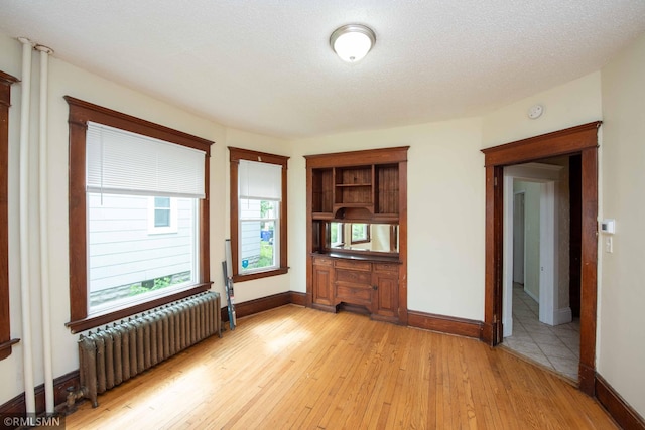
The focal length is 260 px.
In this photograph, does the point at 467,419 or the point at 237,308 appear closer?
the point at 467,419

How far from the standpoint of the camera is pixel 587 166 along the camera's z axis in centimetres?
225

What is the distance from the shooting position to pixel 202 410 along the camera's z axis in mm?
2080

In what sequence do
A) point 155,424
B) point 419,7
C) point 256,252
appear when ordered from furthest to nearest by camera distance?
point 256,252
point 155,424
point 419,7

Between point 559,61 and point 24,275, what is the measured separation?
14.3ft

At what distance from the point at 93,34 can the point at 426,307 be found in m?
4.23

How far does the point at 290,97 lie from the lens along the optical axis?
274cm

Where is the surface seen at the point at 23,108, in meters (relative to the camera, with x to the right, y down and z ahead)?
(-2.18, -0.78, 1.93)

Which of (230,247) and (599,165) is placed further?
(230,247)

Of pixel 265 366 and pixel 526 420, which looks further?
pixel 265 366

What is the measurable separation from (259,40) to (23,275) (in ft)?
7.86

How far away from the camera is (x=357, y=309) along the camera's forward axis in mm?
4098

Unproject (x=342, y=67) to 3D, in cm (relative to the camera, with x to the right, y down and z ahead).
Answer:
(16, -121, 217)

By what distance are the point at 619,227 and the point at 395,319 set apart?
2.50m

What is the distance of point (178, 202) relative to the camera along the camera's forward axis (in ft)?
10.6

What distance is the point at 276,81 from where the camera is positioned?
239 cm

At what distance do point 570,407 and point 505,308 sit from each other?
133 cm

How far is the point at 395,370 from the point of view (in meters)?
2.62

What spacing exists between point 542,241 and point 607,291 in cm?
189

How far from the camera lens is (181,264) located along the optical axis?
3.27m

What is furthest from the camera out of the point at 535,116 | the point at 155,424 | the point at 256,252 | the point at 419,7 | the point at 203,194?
the point at 256,252

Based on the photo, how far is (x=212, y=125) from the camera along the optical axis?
3.50 metres

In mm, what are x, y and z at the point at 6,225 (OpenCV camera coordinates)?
(-2233, 71, 1863)
